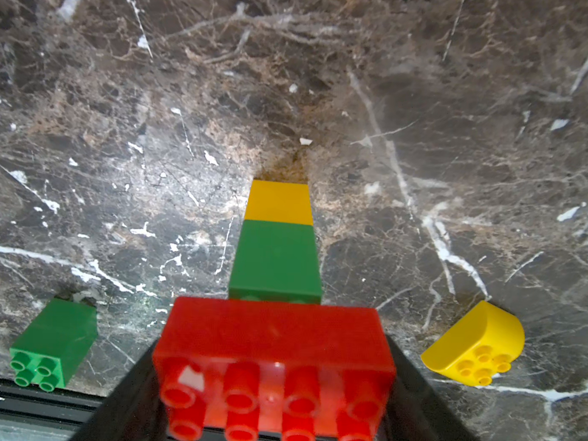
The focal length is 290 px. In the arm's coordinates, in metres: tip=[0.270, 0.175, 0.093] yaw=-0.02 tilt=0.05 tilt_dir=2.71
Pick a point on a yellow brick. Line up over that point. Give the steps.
Yellow brick: pixel (278, 202)
Spot straight below the gripper: (274, 351)
Offset right in the image ≈ -0.001 m
Offset up in the image ≈ 0.021 m
Image right, in the arm's axes = (cos(yaw), sin(yaw)) = (cos(-0.02), sin(-0.02)) = (1.000, -0.020)
Image up, in the arm's axes = (-sin(yaw), cos(yaw)) = (0.020, 1.000)
Move = offset right × image right + offset up × image up = -0.001 × (1.000, -0.020) + 0.021 × (0.020, 1.000) = (-0.001, 0.021) m
New position = tip + move = (0.270, 0.175) + (-0.001, 0.021) = (0.269, 0.196) m
Distance to move = √((-0.001)² + 0.021²) = 0.021 m
Lined up to begin with (within 0.02 m)? 0.021 ≥ 0.02, so no
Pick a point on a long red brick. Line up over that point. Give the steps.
Long red brick: pixel (274, 346)
Spot straight below the gripper: (274, 351)
Offset right in the image ≈ 0.001 m
Offset up in the image ≈ 0.019 m
Image right, in the arm's axes = (cos(yaw), sin(yaw)) = (cos(-0.02), sin(-0.02)) = (1.000, -0.020)
Image up, in the arm's axes = (-sin(yaw), cos(yaw)) = (0.020, 1.000)
Move = offset right × image right + offset up × image up = 0.001 × (1.000, -0.020) + 0.019 × (0.020, 1.000) = (0.001, 0.019) m
New position = tip + move = (0.270, 0.175) + (0.001, 0.019) = (0.271, 0.194) m
Distance to move = √(0.001² + 0.019²) = 0.019 m
Lined up to begin with (within 0.02 m)? 0.019 < 0.02, so yes
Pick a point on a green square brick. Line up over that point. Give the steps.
Green square brick: pixel (54, 341)
Spot straight below the gripper: (274, 351)
Offset right in the image ≈ -0.146 m
Offset up in the image ≈ -0.079 m (as if seen from straight overhead; perspective puts the point's pixel above the landing spot)
Image right, in the arm's axes = (cos(yaw), sin(yaw)) = (cos(-0.02), sin(-0.02)) = (1.000, -0.020)
Image up, in the arm's axes = (-sin(yaw), cos(yaw)) = (0.020, 1.000)
Move = offset right × image right + offset up × image up = -0.146 × (1.000, -0.020) + (-0.079) × (0.020, 1.000) = (-0.148, -0.076) m
New position = tip + move = (0.270, 0.175) + (-0.148, -0.076) = (0.122, 0.099) m
Distance to move = √((-0.148)² + (-0.076)²) = 0.166 m
Lined up to begin with (within 0.02 m)? 0.166 ≥ 0.02, so no
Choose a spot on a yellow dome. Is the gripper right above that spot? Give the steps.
Yellow dome: pixel (476, 348)
Spot straight below the gripper: (274, 351)
Offset right in the image ≈ 0.129 m
Offset up in the image ≈ -0.079 m
Image right, in the arm's axes = (cos(yaw), sin(yaw)) = (cos(-0.02), sin(-0.02)) = (1.000, -0.020)
Image up, in the arm's axes = (-sin(yaw), cos(yaw)) = (0.020, 1.000)
Move = offset right × image right + offset up × image up = 0.129 × (1.000, -0.020) + (-0.079) × (0.020, 1.000) = (0.127, -0.082) m
New position = tip + move = (0.270, 0.175) + (0.127, -0.082) = (0.397, 0.093) m
Distance to move = √(0.127² + (-0.082)²) = 0.151 m
Lined up (within 0.02 m)? 0.151 ≥ 0.02, so no
